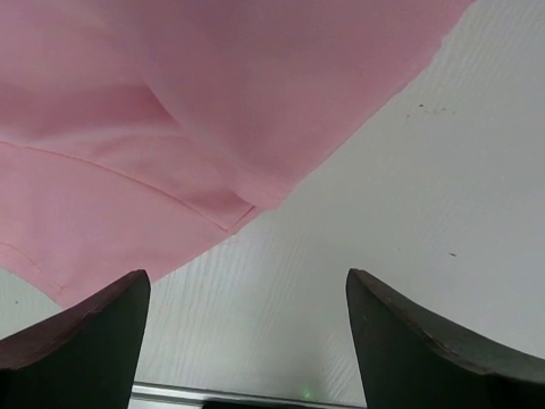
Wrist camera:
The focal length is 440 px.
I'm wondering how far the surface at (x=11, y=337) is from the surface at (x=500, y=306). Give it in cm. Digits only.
33.2
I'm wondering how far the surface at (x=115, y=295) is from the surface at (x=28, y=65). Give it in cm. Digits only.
14.5
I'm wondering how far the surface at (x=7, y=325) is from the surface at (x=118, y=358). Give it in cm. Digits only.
24.2
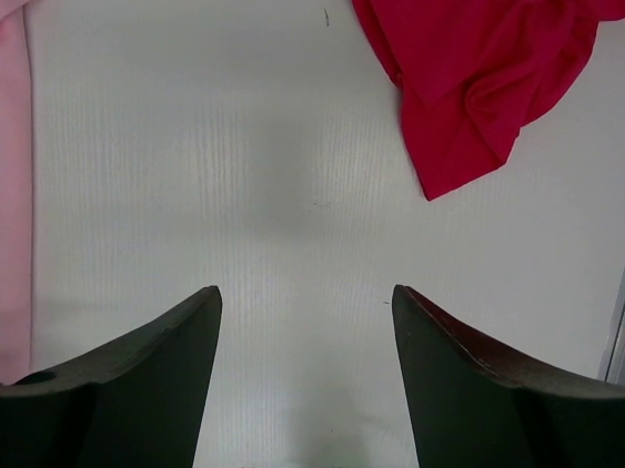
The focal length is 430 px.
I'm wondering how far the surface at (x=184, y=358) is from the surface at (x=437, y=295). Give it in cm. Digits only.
32.1
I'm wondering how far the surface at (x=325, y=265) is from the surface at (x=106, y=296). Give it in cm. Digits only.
19.2
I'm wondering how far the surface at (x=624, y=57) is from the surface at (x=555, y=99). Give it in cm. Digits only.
9.1
